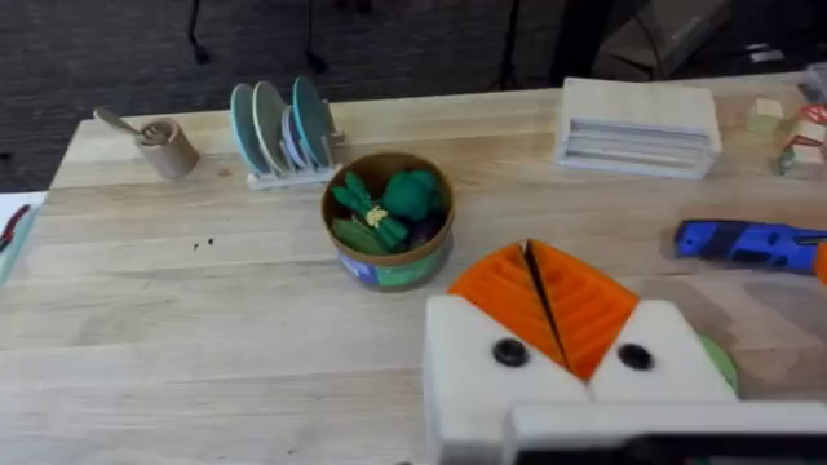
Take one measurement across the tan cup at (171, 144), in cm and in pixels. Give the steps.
Real size ~ 5.7 cm
Edge pixels: (150, 161), (184, 134)
Size in the image = sqrt((184 - 150)**2 + (161 - 134)**2) = 43 px
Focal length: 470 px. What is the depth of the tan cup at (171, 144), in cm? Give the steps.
Distance from the camera = focal length * real size / size in the image = 470 * 5.7 / 43 = 62.3 cm
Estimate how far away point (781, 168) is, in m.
0.59
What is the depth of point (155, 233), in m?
0.61
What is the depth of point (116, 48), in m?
2.30
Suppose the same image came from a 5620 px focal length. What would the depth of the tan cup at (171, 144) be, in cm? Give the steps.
Distance from the camera = focal length * real size / size in the image = 5620 * 5.7 / 43 = 745.0 cm
